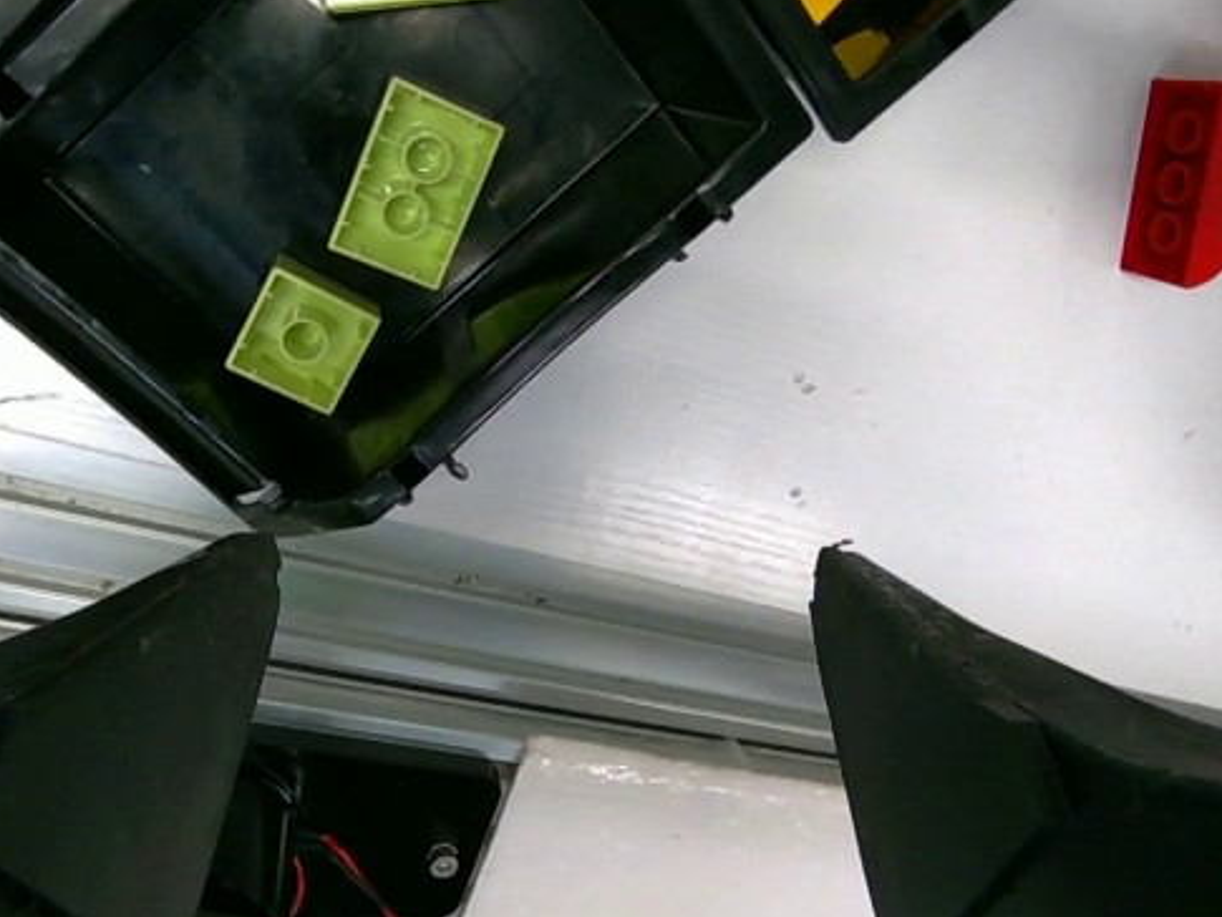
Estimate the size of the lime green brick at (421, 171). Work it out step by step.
Physical span ≈ 4.7 cm
Edge pixels: (383, 268), (449, 102)
Span in pixels = √((449 - 383)² + (268 - 102)²) = 179 px
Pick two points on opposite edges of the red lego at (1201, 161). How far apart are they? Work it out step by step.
Physical span ≈ 6.1 cm
Edge pixels: (1179, 283), (1216, 82)
Span in pixels = √((1216 - 1179)² + (283 - 82)²) = 204 px
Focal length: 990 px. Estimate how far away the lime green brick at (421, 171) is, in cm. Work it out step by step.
Depth = focal length × physical span / span in pixels = 990 × 4.7 / 179 = 26.0 cm
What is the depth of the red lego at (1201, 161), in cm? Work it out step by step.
Depth = focal length × physical span / span in pixels = 990 × 6.1 / 204 = 29.6 cm
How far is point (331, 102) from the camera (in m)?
0.270
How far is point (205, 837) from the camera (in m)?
0.124
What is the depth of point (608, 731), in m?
0.377
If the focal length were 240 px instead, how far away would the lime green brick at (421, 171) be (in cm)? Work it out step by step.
Depth = focal length × physical span / span in pixels = 240 × 4.7 / 179 = 6.3 cm
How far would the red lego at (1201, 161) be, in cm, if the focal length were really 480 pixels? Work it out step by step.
Depth = focal length × physical span / span in pixels = 480 × 6.1 / 204 = 14.4 cm
